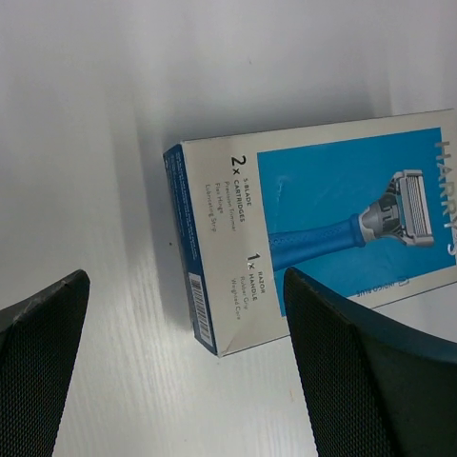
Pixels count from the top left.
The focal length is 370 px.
1. If the gripper moves 4 centimeters in the direction it points, is it still short of the box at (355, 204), or not? Answer yes or no.
yes
2. Left/right offset of the box with respect to the end effector? Use a full sentence.
The side-to-side move that centers the gripper on the box is 9.9 centimeters right.
